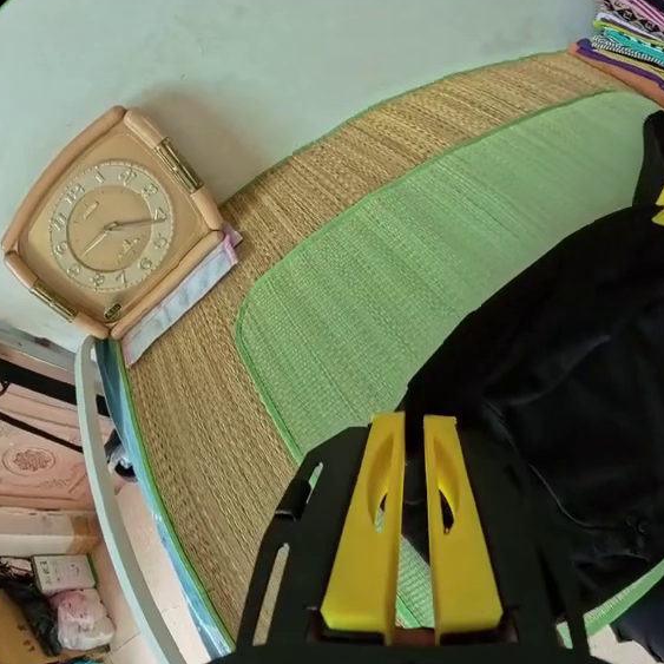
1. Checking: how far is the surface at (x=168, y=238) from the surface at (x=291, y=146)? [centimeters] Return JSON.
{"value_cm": 32.4}
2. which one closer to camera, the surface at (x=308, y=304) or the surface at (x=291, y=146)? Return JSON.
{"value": "surface at (x=308, y=304)"}
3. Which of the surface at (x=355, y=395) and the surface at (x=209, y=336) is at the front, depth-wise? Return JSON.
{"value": "surface at (x=355, y=395)"}
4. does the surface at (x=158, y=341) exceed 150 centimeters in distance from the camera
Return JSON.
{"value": false}
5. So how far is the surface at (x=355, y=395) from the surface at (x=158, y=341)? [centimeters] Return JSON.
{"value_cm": 43.7}
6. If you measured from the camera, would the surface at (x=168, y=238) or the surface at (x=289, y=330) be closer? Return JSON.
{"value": "surface at (x=289, y=330)"}
